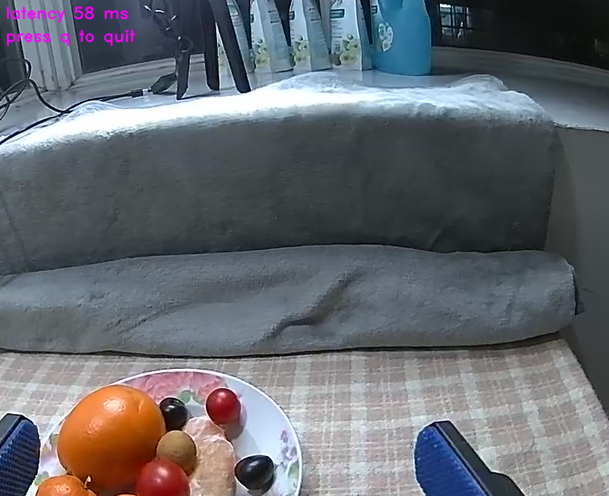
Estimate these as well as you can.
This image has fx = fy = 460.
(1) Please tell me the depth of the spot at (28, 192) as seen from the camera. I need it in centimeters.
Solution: Approximately 37.2 centimetres
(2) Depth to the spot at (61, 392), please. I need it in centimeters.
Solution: Approximately 34.5 centimetres
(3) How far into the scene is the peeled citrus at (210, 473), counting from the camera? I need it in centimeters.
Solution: Approximately 24.3 centimetres
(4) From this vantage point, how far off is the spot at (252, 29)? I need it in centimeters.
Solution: Approximately 68.5 centimetres
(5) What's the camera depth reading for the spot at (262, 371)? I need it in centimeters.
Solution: Approximately 37.0 centimetres
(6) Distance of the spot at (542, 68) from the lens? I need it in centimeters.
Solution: Approximately 103.8 centimetres
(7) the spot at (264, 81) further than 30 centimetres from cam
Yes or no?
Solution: Yes
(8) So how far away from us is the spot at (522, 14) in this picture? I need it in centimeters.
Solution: Approximately 99.6 centimetres
